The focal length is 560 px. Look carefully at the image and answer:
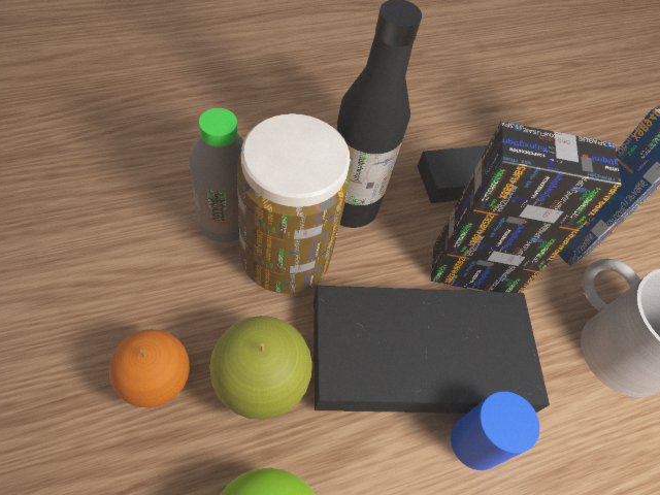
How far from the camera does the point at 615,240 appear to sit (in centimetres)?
60.5

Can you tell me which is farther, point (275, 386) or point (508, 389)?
point (508, 389)

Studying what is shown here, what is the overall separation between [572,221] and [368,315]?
181 millimetres

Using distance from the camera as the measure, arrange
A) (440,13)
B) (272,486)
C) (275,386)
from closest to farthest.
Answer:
(272,486) < (275,386) < (440,13)

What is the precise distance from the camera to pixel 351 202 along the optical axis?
0.536m

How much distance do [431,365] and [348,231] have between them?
0.545 ft

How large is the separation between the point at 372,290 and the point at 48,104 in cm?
41.7

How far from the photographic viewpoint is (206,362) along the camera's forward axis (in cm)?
48.0

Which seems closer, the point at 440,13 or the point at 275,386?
the point at 275,386

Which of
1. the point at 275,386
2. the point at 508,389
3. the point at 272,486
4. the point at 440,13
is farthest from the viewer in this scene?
the point at 440,13

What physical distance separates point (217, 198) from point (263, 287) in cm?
9.4

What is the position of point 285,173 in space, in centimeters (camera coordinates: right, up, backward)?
(-3.3, 5.4, -40.3)

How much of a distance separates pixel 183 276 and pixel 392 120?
0.240m

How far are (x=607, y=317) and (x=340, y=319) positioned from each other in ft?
0.776

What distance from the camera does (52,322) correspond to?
0.482 metres

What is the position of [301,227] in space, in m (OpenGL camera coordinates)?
(-0.022, 0.015, -0.423)

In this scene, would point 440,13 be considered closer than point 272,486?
No

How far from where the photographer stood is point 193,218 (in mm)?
555

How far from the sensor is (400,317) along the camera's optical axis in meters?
0.491

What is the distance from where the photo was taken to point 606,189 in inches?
15.89

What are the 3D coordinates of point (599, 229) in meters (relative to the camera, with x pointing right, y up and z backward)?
(0.251, 0.017, -0.527)

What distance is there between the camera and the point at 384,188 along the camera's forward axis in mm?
533

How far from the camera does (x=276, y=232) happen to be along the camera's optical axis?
1.411 feet
